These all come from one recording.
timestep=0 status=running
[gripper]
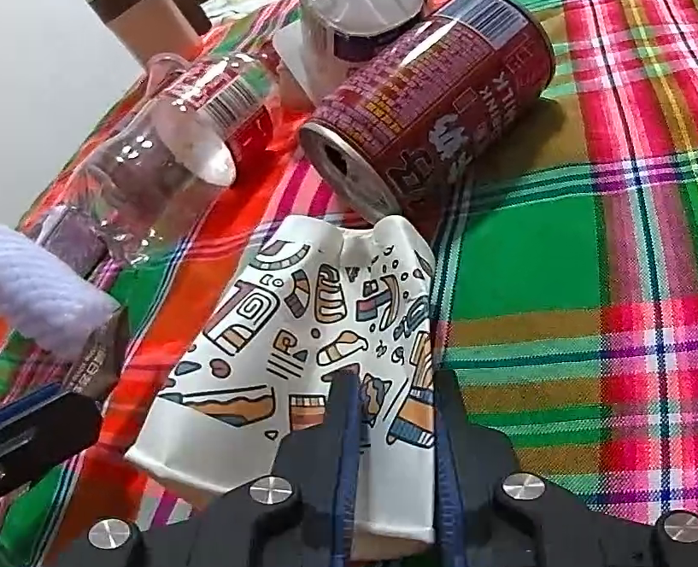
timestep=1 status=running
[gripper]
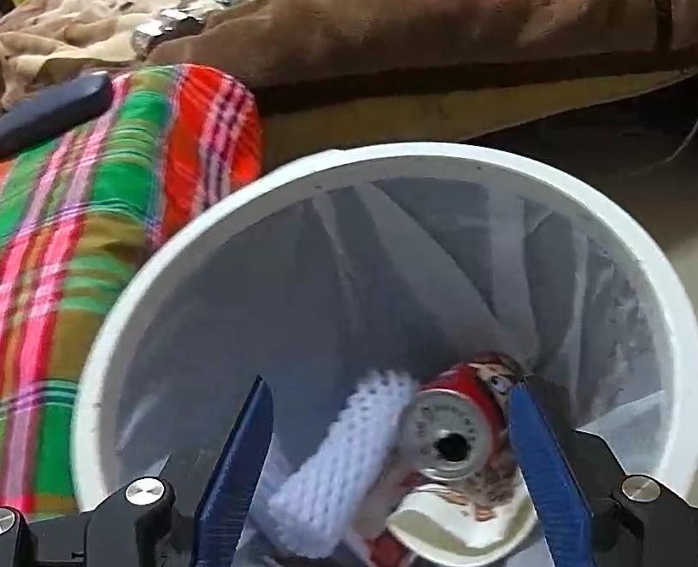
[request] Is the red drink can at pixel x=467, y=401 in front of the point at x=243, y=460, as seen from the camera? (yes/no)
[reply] no
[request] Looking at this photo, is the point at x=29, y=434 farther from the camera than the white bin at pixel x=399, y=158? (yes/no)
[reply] no
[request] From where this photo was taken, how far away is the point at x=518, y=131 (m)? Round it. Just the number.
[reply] 0.80
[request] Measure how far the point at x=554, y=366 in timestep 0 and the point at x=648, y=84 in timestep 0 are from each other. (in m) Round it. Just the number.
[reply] 0.12
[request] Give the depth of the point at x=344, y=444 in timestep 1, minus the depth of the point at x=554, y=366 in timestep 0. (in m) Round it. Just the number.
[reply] 0.14
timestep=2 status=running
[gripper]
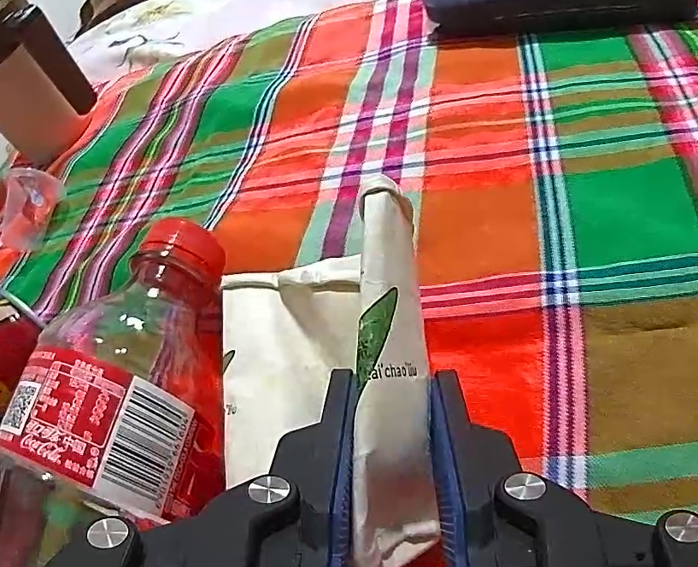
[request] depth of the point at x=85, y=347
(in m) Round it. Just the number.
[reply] 0.12
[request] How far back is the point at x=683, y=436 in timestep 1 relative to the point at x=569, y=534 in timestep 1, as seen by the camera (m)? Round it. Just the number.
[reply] 0.06
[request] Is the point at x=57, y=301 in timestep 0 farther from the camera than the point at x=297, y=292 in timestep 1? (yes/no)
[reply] no
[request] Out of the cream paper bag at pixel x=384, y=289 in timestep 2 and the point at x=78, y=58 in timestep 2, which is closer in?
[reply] cream paper bag at pixel x=384, y=289 in timestep 2
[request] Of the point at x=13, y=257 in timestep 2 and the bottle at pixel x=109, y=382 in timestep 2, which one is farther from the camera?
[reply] point at x=13, y=257 in timestep 2
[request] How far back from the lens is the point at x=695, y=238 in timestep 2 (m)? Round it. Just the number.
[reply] 0.13
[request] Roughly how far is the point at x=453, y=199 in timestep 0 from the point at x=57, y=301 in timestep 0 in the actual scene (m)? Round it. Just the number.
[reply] 0.17
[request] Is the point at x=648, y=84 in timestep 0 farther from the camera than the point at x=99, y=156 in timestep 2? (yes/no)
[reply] no
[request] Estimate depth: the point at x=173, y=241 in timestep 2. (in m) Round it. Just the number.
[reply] 0.16
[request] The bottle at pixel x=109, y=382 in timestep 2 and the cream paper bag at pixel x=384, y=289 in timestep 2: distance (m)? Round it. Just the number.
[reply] 0.07
